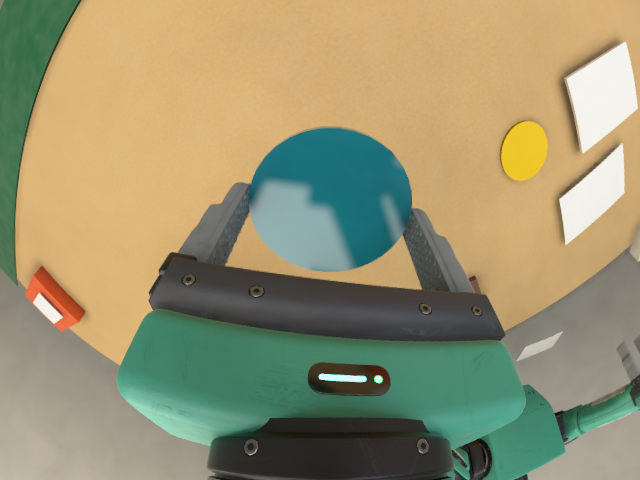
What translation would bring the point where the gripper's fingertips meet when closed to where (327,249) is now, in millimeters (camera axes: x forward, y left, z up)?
(13, 1, -26)

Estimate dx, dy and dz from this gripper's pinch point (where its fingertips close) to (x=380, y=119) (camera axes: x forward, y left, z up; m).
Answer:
(0.146, -0.071, 0.134)

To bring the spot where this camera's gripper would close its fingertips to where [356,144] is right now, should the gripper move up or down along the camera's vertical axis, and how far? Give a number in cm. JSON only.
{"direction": "up", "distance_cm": 3.1}

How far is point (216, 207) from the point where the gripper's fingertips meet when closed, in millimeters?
69

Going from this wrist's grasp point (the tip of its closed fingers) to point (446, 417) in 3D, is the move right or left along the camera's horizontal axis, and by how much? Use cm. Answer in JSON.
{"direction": "right", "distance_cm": 2.3}

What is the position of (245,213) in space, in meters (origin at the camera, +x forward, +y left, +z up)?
(0.153, 0.044, 0.016)

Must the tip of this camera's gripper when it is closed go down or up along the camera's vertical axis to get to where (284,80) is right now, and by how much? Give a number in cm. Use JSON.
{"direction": "up", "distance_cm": 17.5}

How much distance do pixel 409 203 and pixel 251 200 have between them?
95 mm

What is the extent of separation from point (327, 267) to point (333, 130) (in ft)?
0.309

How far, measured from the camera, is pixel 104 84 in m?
0.261

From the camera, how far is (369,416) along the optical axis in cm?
4.7

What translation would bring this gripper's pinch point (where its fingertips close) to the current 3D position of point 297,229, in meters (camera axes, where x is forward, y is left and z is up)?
(0.004, 0.020, -0.013)

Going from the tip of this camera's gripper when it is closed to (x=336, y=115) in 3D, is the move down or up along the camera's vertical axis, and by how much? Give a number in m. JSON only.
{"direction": "up", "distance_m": 0.137}

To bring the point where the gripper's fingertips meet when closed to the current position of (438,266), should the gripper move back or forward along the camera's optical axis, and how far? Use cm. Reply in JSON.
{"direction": "back", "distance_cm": 4.7}

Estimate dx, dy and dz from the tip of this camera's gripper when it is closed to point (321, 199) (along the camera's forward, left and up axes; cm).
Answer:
(-0.9, 0.5, 0.4)

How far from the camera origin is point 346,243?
0.173 meters

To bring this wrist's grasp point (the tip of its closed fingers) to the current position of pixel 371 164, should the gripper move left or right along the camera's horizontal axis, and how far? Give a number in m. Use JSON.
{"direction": "right", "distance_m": 0.022}

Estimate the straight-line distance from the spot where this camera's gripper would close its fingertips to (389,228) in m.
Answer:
0.040

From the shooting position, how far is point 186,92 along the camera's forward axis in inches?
11.26
